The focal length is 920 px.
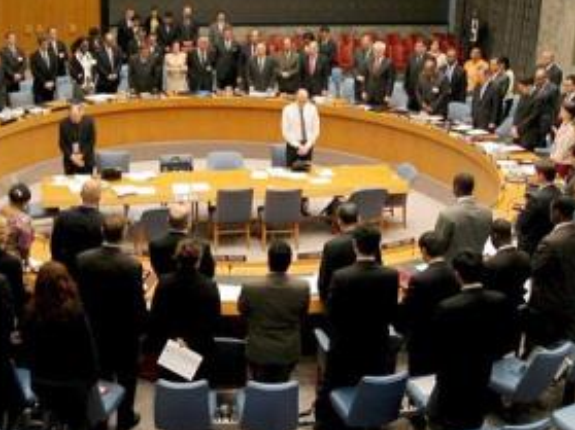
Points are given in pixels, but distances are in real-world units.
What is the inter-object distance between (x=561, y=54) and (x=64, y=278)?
11.9m

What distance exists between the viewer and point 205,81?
1325 cm

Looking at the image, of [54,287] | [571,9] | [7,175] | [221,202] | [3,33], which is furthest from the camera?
[3,33]

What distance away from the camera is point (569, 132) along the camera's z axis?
31.1ft

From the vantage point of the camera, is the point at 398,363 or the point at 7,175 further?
the point at 7,175

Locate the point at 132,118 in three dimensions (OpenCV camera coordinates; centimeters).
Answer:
(-214, -134, 1259)

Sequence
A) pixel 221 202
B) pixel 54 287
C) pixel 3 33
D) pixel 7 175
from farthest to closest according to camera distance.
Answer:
pixel 3 33 > pixel 7 175 > pixel 221 202 > pixel 54 287

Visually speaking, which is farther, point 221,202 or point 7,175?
point 7,175

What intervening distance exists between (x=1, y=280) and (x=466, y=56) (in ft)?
47.7

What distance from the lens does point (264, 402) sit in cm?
534

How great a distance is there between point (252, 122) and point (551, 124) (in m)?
4.26

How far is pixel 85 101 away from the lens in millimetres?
12282

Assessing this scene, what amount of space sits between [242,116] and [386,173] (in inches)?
139

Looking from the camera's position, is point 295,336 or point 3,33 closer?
point 295,336

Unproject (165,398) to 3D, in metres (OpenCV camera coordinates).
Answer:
(-0.70, 1.05, 5.33)

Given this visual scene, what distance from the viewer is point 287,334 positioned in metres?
5.70

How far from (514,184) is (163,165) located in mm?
3718

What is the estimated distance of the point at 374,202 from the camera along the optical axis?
922 cm

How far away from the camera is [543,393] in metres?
6.43

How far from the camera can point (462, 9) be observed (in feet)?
60.0

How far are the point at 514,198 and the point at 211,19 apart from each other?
1088 centimetres

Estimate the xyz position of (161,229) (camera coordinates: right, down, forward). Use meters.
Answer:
(-1.16, 0.13, 8.42)

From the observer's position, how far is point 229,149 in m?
13.1
